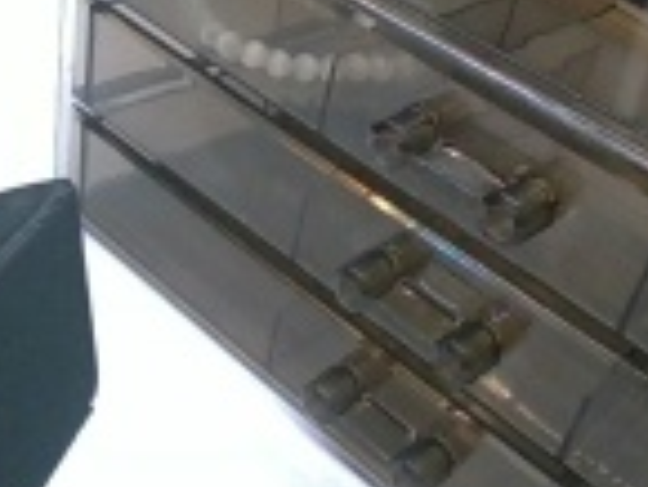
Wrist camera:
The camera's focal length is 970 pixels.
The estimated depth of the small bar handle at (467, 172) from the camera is 175 mm.
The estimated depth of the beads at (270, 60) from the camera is 201 mm.
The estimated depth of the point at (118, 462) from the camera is 218 mm.
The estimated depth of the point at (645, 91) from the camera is 267 mm.
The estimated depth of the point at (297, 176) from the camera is 208 mm.
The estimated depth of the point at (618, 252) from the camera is 159 mm.
